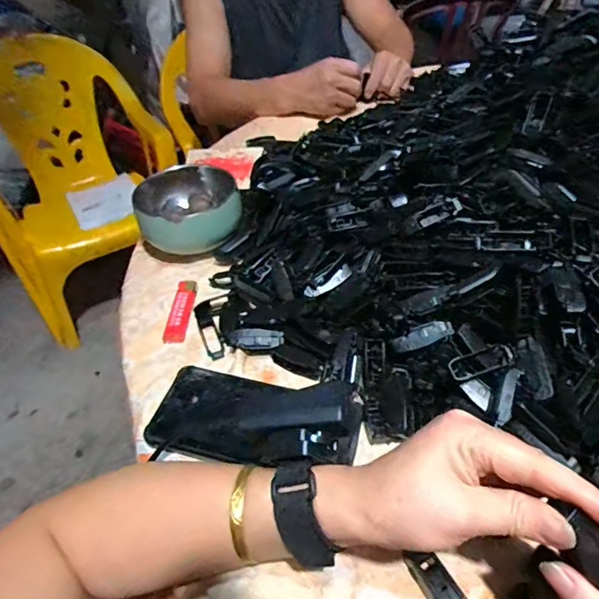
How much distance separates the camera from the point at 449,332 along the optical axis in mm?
372

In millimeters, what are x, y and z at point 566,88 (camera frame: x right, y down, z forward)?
(257, -203, 446)

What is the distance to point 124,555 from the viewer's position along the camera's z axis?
11.01 inches

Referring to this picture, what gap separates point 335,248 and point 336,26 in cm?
90.6

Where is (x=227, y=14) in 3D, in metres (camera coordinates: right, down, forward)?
(-0.151, -0.595, 0.971)

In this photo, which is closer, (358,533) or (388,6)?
(358,533)

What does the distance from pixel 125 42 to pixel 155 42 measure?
0.797 m

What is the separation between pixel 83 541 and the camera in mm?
281

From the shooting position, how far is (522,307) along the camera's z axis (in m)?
0.354

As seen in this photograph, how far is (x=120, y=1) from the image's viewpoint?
2327 millimetres

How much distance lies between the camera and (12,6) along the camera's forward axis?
198.1cm

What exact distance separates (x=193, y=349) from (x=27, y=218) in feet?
4.054

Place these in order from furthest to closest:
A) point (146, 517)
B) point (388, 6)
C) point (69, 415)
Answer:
point (69, 415), point (388, 6), point (146, 517)

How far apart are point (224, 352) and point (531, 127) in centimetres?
35.9

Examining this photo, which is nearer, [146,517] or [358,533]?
[358,533]

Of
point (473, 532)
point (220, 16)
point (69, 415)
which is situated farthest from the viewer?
point (69, 415)

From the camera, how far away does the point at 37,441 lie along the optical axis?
133.8 cm

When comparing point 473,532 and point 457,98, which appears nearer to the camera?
point 473,532

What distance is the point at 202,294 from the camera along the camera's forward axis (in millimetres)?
493

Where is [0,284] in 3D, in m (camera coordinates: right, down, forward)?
(-1.085, -0.054, 1.685)

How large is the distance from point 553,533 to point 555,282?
0.631 feet

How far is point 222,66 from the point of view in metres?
0.999

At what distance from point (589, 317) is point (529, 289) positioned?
0.044 meters
